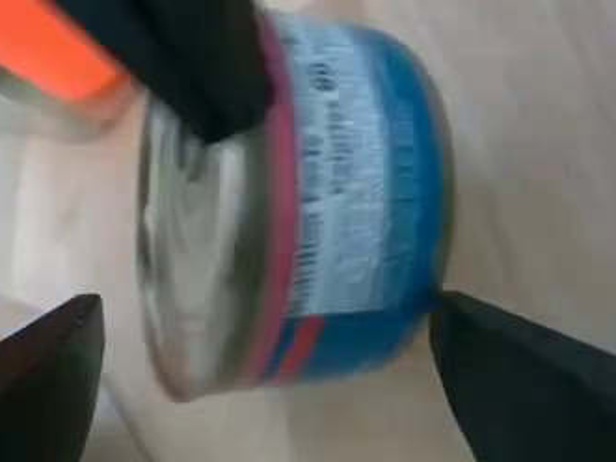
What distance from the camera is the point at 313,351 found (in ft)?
0.36

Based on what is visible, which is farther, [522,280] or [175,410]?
[175,410]

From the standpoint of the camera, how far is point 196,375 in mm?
110

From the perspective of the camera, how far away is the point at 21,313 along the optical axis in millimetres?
240

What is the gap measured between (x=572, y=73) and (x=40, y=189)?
22.4 centimetres

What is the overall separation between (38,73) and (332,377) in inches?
7.56

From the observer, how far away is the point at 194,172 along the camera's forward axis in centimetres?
10.9

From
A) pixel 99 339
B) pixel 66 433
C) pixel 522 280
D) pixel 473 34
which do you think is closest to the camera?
pixel 66 433

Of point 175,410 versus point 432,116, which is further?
point 175,410

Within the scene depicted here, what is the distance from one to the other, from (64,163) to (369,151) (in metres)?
0.21

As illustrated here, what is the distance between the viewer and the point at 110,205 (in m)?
0.24

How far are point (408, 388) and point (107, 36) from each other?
107 mm

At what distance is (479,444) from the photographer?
0.10m

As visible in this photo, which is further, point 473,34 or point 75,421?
point 473,34

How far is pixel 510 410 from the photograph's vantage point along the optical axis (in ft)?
0.29

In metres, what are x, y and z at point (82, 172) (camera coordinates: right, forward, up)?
(-0.100, 0.256, 0.026)

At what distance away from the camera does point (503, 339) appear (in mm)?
91

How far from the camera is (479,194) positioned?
156 millimetres

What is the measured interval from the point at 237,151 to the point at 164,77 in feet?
0.06

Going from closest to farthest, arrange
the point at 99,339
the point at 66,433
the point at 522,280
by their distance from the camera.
the point at 66,433
the point at 99,339
the point at 522,280

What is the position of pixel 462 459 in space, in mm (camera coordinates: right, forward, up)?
(32, 137, -49)

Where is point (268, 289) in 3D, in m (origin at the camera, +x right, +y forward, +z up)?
(-0.007, 0.098, -0.009)
